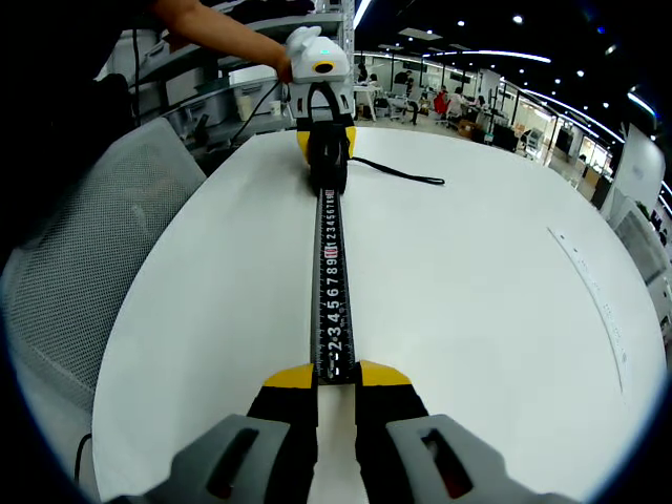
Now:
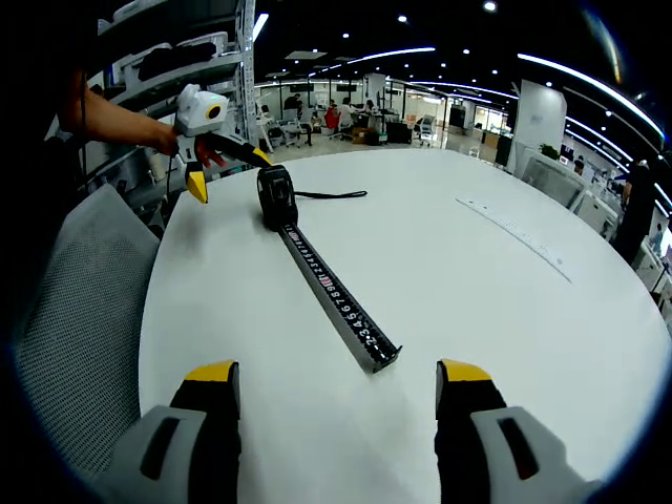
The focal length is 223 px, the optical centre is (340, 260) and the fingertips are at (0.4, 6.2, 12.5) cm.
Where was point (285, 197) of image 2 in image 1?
[332, 156]
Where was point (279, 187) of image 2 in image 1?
[326, 142]
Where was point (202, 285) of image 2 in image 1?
[212, 235]
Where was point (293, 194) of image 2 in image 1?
[349, 157]
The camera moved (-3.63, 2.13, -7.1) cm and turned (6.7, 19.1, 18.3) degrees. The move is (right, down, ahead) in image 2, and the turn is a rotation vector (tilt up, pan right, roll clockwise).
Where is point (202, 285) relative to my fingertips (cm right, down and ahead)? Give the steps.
Match in image 1: (212, 235)
Lens distortion: noticeable, but triangulation still works here
Corrected for the turn = (212, 235) rotated by (-6.7, -19.1, -18.3) degrees = (87, 327)
Parallax in x = 87 - 202 = -115 px
Pixels from centre = 87 - 340 = -253 px
Depth = (focal length * move right - pixels from centre * move ahead) / parallax = (223 * (-3.63) - (-253) * (-7.1)) / (-115) = (-809.49 - 1796.3) / (-115) = -2605.79 / (-115) = 22.7 cm
Right of the camera ≈ -16.5 cm
Down from the camera ≈ 2.9 cm
Offset = (right, down, depth) - fingertips = (-16.5, 2.9, 22.7) - (0.4, 6.2, 12.5) = (-16.9, -3.3, 10.2) cm
Would closing now pinch that exact spot? no
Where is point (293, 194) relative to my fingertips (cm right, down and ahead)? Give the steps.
Match in image 1: (349, 157)
Lens distortion: small
Corrected for the turn = (349, 157) rotated by (-6.7, -19.1, -18.3) degrees = (245, 196)
Parallax in x = 245 - 293 = -48 px
Pixels from centre = 245 - 340 = -95 px
Depth = (focal length * move right - pixels from centre * move ahead) / parallax = (223 * (-3.63) - (-95) * (-7.1)) / (-48) = (-809.49 - 674.5) / (-48) = -1483.99 / (-48) = 30.9 cm
Right of the camera ≈ -6.8 cm
Down from the camera ≈ -9.5 cm
Offset = (right, down, depth) - fingertips = (-6.8, -9.5, 30.9) - (0.4, 6.2, 12.5) = (-7.2, -15.7, 18.4) cm
Would closing now pinch that exact spot? no
